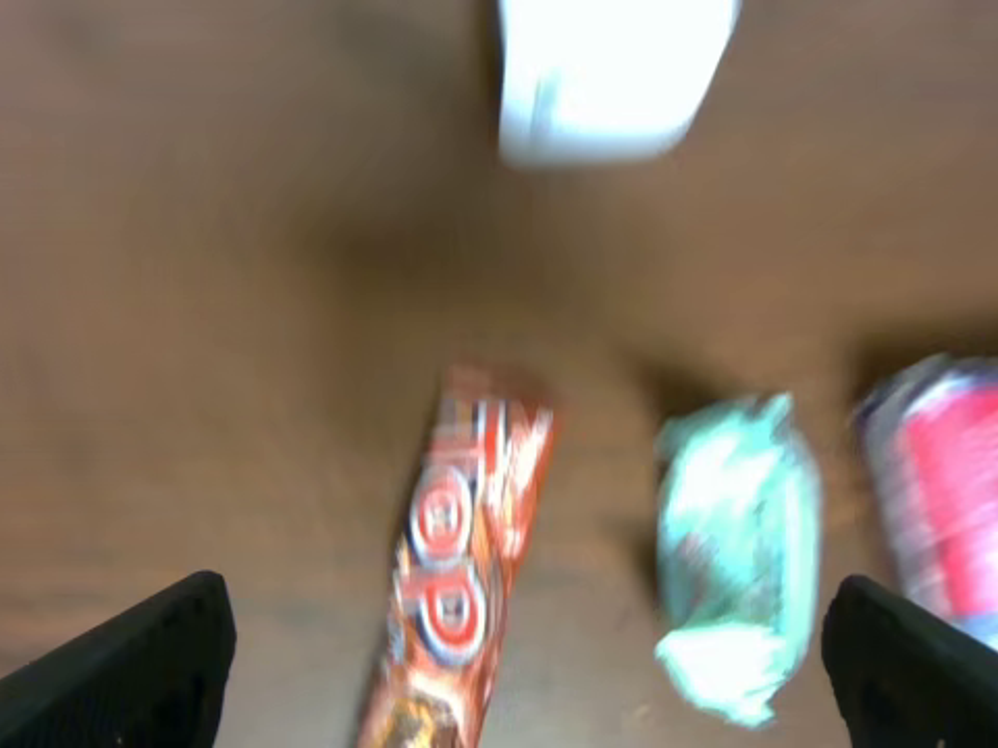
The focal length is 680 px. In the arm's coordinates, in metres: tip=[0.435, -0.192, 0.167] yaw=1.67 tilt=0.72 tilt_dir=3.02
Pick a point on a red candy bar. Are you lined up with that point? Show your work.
Red candy bar: at (462, 547)
Going straight down, the gripper lands at: (443, 572)
Gap right in the picture: about 0.006 m
Gap up in the picture: about 0.008 m
Picture right, in the arm's axes = (cos(yaw), sin(yaw)) = (cos(1.67), sin(1.67)) = (-0.099, 0.995)
Picture up, in the arm's axes = (-sin(yaw), cos(yaw)) = (-0.995, -0.099)
Move = gap right * picture right + gap up * picture up = 0.006 * (-0.099, 0.995) + 0.008 * (-0.995, -0.099) = (-0.009, 0.005) m
New position = tip + move = (0.435, -0.192) + (-0.009, 0.005) = (0.426, -0.187) m
Length of the move = sqrt((-0.009)^2 + 0.005^2) = 0.010 m
Lined up (within 0.02 m)? 0.010 < 0.02, so yes
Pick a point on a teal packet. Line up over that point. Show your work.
Teal packet: at (739, 520)
Going straight down, the gripper lands at: (443, 572)
Gap right in the picture: about 0.100 m
Gap up in the picture: about 0.018 m
Picture right, in the arm's axes = (cos(yaw), sin(yaw)) = (cos(1.67), sin(1.67)) = (-0.099, 0.995)
Picture up, in the arm's axes = (-sin(yaw), cos(yaw)) = (-0.995, -0.099)
Move = gap right * picture right + gap up * picture up = 0.100 * (-0.099, 0.995) + 0.018 * (-0.995, -0.099) = (-0.028, 0.098) m
New position = tip + move = (0.435, -0.192) + (-0.028, 0.098) = (0.407, -0.094) m
Length of the move = sqrt((-0.028)^2 + 0.098^2) = 0.102 m
Lined up already (within 0.02 m)? 0.102 >= 0.02, so no
